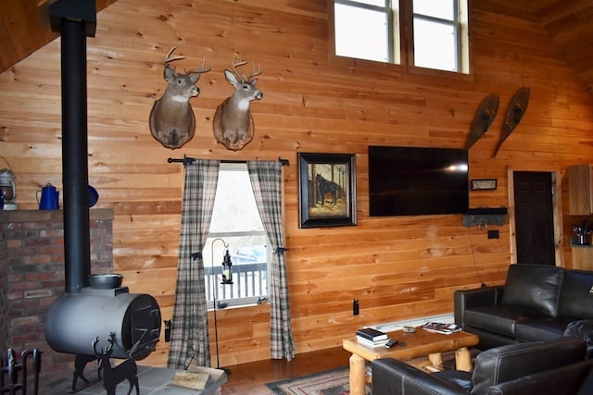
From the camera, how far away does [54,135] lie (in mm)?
3816

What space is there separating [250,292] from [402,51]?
345cm

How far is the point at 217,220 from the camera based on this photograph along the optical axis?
452cm

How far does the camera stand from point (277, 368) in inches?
167

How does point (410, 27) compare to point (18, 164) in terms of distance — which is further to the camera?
point (410, 27)

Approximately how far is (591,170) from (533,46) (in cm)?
200

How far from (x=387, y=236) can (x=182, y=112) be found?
2769 millimetres

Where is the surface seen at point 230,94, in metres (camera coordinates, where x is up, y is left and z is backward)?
(1.06, 0.69, -4.46)

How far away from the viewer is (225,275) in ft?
13.8

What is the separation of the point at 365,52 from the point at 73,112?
3.50m

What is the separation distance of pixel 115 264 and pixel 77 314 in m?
1.27

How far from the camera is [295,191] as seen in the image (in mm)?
4703

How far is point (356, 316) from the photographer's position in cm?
500

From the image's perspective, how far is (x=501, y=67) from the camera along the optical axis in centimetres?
603

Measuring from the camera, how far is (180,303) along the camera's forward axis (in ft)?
13.4

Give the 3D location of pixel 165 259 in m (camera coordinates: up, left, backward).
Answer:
(-0.60, 1.27, -4.17)

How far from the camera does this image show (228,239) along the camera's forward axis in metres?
4.55

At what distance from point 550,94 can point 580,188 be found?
1450 millimetres

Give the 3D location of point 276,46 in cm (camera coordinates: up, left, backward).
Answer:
(164, 22, -468)

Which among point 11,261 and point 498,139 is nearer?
point 11,261

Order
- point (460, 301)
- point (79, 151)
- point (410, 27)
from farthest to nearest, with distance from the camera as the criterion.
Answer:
1. point (410, 27)
2. point (460, 301)
3. point (79, 151)

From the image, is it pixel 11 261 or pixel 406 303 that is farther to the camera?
pixel 406 303

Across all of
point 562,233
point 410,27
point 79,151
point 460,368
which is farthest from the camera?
point 562,233
